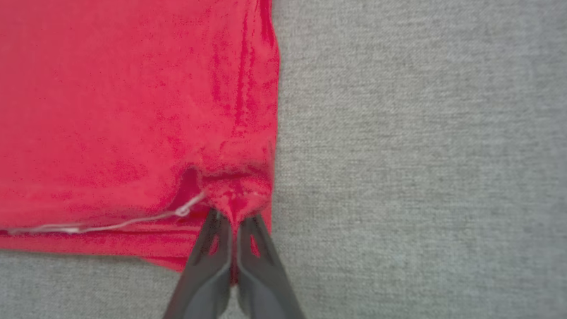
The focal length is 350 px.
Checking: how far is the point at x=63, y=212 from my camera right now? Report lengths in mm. 128 millimeters
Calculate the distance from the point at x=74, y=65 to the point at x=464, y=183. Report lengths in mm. 172 millimeters
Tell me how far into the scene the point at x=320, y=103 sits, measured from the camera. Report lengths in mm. 137 millimeters
